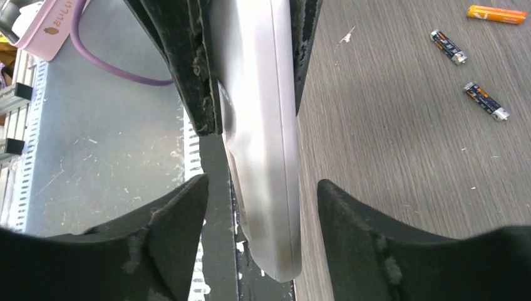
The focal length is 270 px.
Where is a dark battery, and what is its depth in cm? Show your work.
Location: (443, 42)
Endpoints: (432, 32), (464, 62)
Span in the image = √((464 - 432)² + (62 - 32)²) = 44 px
Actual span ≈ 4.3 cm
Distance from the camera = focal length × actual span / span in the image = 270 × 4.3 / 44 = 26.4 cm
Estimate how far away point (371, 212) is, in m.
0.094
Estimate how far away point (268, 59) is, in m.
0.068
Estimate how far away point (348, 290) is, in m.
0.092
